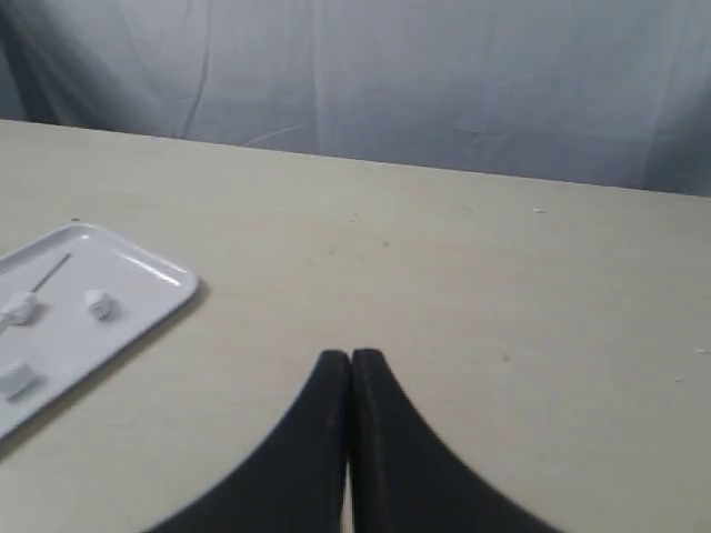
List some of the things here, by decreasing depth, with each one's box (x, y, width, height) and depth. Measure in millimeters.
small white object: [84, 290, 29, 30], 486 mm
white tray: [0, 223, 199, 216], 465 mm

